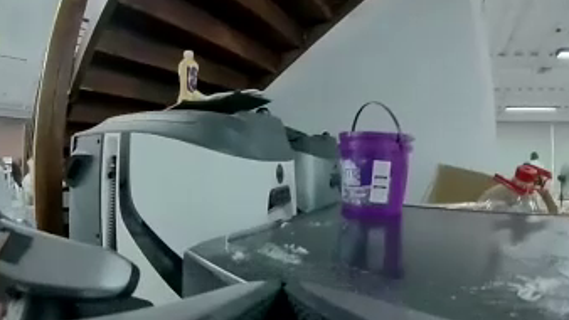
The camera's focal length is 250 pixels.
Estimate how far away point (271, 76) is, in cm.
184.8
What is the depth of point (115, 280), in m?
0.113
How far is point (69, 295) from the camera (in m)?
0.099
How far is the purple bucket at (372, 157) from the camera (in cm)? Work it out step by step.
Real size: about 13.8 cm
Edge pixels: (340, 160), (408, 160)
Size in the image = 408 - 340 = 68 px
Distance from the camera = focal length * real size / size in the image = 250 * 13.8 / 68 = 50.7 cm
